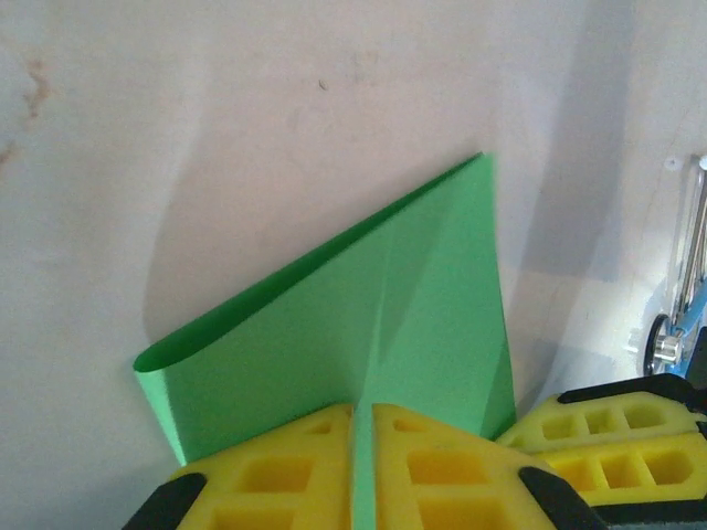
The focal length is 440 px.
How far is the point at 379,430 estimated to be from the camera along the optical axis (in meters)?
0.077

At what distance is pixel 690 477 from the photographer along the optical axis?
0.108 meters

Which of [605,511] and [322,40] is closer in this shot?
[322,40]

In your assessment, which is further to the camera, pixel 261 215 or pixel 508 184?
pixel 508 184

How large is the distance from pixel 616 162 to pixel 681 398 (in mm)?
106

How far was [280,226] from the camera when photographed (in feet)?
0.252

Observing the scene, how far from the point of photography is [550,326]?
167mm

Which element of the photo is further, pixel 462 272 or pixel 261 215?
pixel 462 272

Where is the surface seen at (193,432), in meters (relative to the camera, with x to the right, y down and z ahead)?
(-0.025, 0.026, 0.068)

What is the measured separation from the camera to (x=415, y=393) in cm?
11.0

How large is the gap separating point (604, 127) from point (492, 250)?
0.312 feet

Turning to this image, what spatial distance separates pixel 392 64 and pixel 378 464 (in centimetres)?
7.6

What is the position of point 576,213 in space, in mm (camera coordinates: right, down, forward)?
(86, -20, 167)

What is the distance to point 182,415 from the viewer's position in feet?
0.219

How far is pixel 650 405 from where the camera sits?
0.430 ft

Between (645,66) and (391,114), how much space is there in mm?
176

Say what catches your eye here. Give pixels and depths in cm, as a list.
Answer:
- paper (409, 298): 10.2 cm

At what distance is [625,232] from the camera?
21.5 cm
